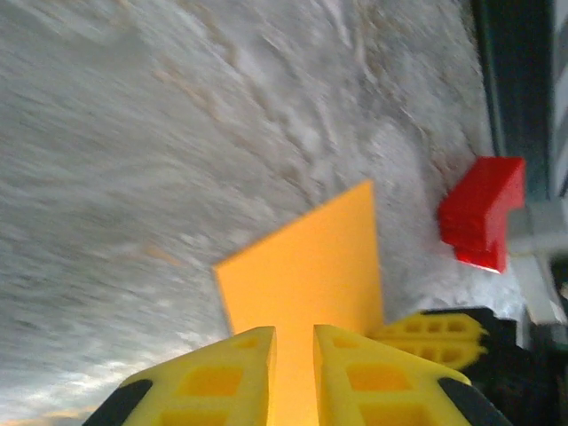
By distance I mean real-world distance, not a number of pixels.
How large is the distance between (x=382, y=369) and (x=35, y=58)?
0.10 meters

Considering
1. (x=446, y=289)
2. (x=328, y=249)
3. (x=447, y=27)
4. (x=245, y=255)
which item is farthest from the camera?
(x=446, y=289)

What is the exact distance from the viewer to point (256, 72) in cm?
12.3

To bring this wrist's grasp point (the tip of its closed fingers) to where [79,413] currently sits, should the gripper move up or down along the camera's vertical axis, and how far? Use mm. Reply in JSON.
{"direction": "down", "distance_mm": 24}

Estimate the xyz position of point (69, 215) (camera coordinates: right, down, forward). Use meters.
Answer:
(-0.058, 0.000, 0.092)

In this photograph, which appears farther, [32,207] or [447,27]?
[447,27]

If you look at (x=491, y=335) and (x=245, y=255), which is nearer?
(x=245, y=255)

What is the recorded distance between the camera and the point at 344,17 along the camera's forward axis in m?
0.15

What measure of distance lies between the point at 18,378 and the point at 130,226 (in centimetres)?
4.8

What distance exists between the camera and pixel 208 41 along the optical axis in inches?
4.30

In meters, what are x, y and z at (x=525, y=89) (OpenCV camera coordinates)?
(0.173, -0.090, 0.250)

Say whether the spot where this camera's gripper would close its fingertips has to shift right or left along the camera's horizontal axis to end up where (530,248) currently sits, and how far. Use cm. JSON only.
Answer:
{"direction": "right", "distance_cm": 8.7}

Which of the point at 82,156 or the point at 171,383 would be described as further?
the point at 82,156

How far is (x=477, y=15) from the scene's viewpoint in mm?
231

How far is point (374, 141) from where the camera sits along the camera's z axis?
0.590 feet

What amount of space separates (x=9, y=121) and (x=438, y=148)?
22.5 cm

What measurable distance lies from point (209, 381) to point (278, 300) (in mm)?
81

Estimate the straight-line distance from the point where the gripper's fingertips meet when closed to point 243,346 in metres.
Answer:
0.02

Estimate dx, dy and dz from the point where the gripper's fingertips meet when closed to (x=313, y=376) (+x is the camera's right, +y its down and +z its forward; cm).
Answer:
(1.2, 4.9, 8.6)

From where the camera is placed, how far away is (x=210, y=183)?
11.9 cm

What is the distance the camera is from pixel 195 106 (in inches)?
4.35

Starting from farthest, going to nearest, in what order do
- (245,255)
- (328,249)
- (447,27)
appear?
(447,27), (328,249), (245,255)

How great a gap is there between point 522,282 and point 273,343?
10.7 centimetres

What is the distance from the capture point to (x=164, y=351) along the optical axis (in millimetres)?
118

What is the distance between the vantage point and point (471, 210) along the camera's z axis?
229 millimetres

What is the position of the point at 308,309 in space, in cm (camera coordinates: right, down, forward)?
(1.0, 4.6, 16.7)

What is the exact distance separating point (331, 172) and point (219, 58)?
0.07 metres
